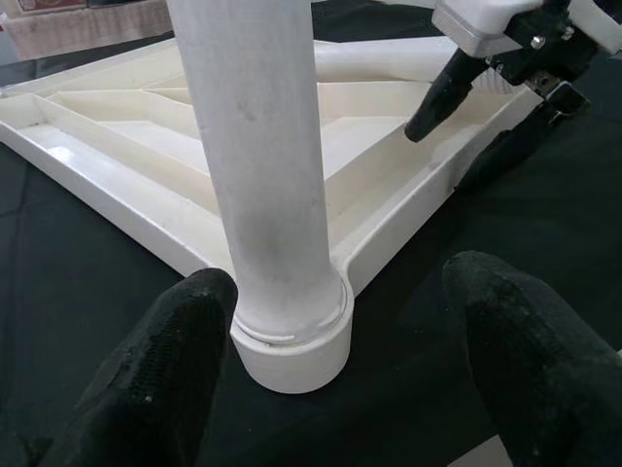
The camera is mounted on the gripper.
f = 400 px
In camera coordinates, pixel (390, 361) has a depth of 18.5 centimetres.
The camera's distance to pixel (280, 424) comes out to 16.4 centimetres.
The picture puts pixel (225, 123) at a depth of 11.3 centimetres.
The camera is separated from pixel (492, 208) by 26.3 centimetres.
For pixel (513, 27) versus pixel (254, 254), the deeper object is pixel (513, 27).
